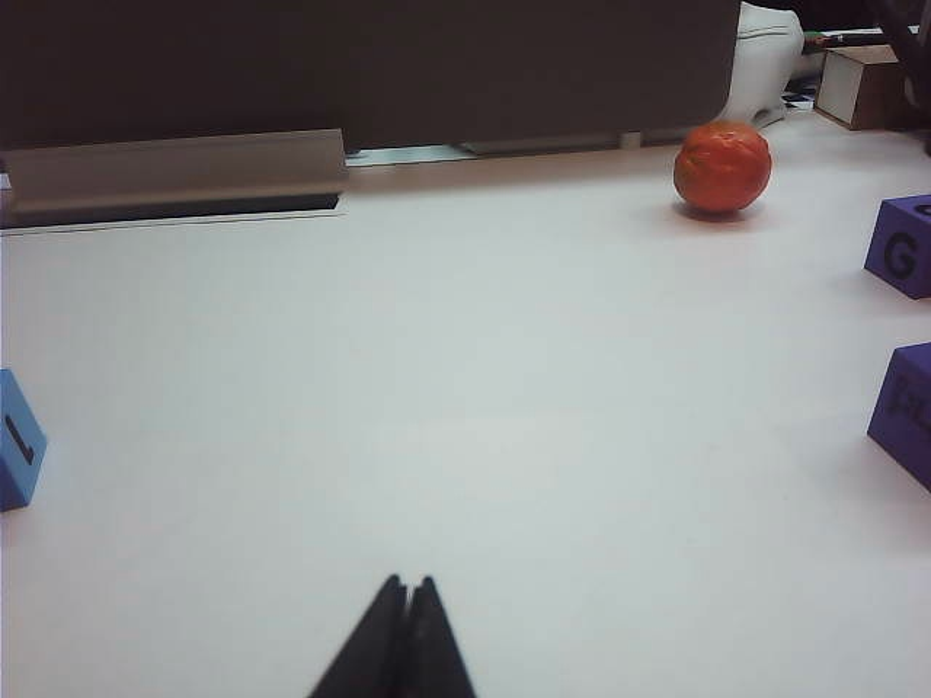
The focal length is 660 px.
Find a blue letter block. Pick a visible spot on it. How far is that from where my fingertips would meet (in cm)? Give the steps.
Where the fingertips would meet: pixel (412, 604), depth ~ 9.6 cm
Blue letter block: pixel (899, 247), depth ~ 44.5 cm
Forward = object depth - fingertip depth = 44.5 - 9.6 = 34.9 cm
Right of the fingertips ~ 29.4 cm
Down from the fingertips ~ -10.3 cm
Total distance = sqrt(forward**2 + right**2 + down**2) = sqrt(34.9**2 + 29.4**2 + (-10.3)**2) = 46.8 cm
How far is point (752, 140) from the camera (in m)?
0.543
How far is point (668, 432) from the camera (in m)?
0.340
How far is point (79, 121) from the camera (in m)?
0.720
